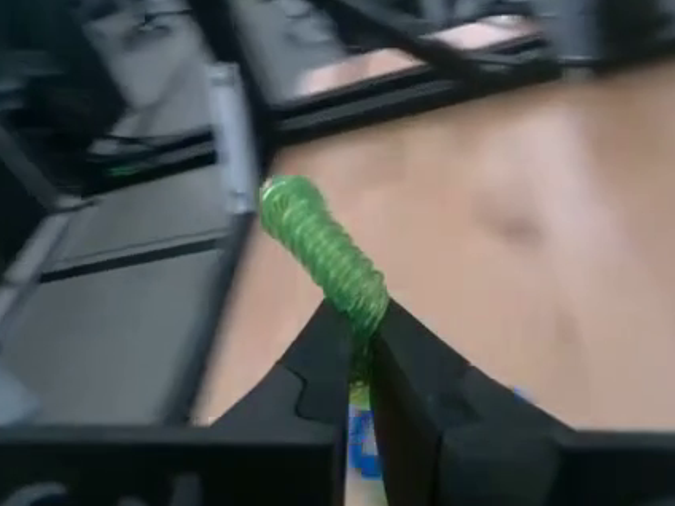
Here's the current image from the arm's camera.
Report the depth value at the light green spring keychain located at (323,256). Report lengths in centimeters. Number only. 9.3
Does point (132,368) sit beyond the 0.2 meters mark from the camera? Yes
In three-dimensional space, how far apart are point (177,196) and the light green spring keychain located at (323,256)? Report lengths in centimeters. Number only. 50.5
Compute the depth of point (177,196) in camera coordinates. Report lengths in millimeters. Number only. 562
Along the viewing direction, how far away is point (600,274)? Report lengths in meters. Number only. 0.311
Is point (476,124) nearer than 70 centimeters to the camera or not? Yes
